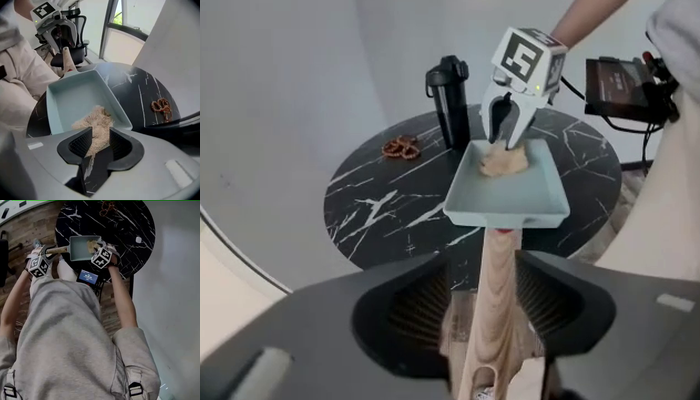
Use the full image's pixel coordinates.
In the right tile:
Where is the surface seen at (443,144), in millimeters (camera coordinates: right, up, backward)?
(-22, 155, -457)

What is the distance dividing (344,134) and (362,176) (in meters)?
0.525

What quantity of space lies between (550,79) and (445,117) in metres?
0.252

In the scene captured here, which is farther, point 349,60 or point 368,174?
point 349,60

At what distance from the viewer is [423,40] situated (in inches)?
26.06

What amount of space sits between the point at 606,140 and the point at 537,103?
0.294 metres

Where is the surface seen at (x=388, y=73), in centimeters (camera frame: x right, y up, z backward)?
(-41.0, 73.2, -82.8)

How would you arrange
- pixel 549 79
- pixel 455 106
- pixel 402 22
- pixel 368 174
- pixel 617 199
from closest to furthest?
1. pixel 549 79
2. pixel 617 199
3. pixel 455 106
4. pixel 368 174
5. pixel 402 22

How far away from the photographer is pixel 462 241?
0.229 m

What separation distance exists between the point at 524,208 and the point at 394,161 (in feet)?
1.156

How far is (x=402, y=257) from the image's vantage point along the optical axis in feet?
0.764

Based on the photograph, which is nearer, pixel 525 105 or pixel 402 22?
pixel 525 105

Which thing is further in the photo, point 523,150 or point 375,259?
point 523,150

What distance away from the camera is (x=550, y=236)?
0.641 feet

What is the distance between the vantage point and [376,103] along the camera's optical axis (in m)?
0.936

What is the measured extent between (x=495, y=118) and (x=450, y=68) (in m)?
0.151

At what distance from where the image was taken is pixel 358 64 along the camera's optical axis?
0.720 metres

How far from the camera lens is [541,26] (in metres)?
0.473

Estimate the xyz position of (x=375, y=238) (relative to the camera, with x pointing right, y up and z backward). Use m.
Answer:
(-0.118, -0.063, -0.267)

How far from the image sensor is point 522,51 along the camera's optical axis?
142mm

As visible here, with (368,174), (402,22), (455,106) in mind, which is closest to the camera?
(455,106)

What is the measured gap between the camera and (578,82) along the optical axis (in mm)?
630

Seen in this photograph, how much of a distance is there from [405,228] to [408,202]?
61 millimetres
